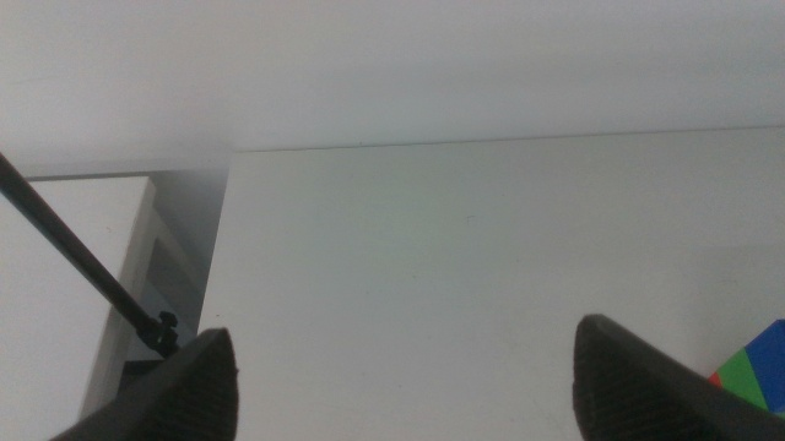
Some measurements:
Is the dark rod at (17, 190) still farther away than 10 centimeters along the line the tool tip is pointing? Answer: yes
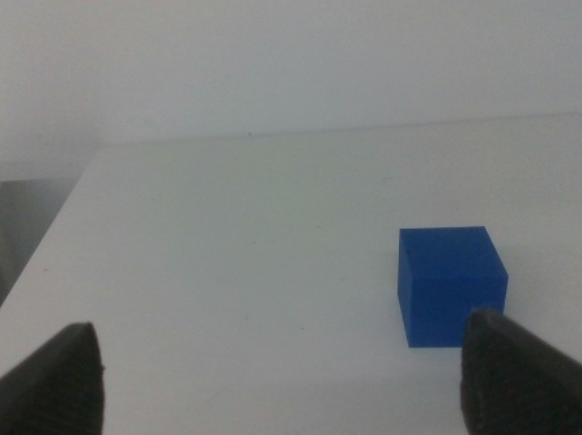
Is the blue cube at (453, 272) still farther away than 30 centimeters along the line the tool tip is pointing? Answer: no
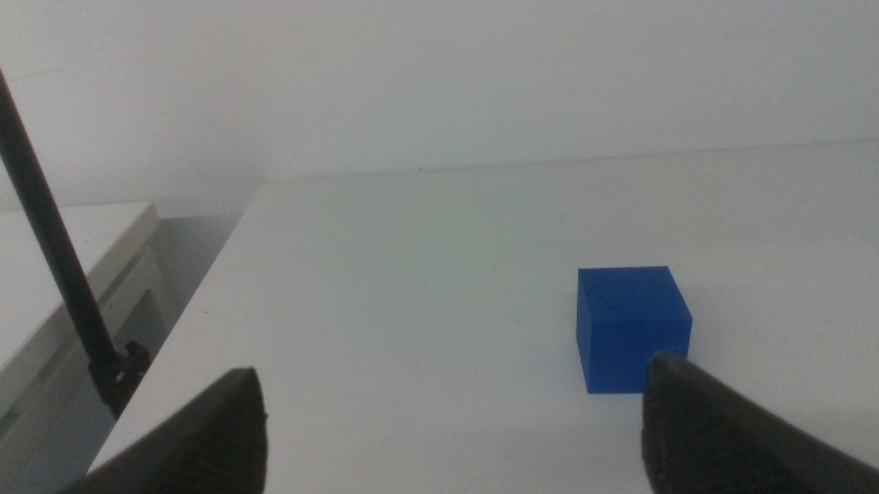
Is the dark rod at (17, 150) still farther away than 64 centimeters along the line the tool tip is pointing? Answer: no
